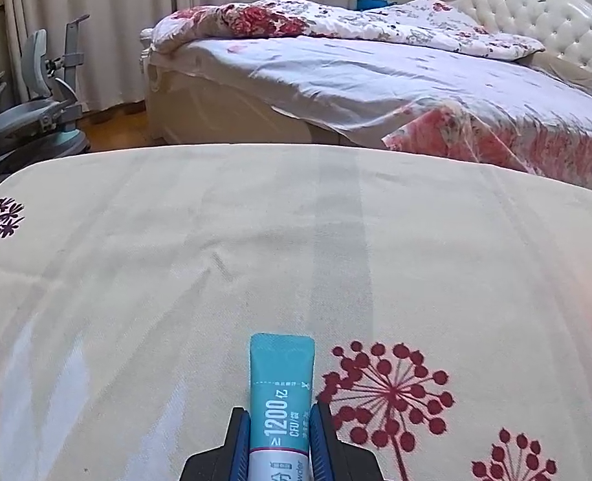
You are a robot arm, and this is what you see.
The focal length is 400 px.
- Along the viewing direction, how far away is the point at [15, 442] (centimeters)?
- About 11.6 cm
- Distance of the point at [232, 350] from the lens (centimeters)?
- About 16.3 cm
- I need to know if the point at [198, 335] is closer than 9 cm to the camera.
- No
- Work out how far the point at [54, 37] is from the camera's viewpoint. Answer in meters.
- About 1.893 m
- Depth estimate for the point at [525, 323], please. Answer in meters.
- About 0.184 m
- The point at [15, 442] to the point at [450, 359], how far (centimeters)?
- About 19.3 cm
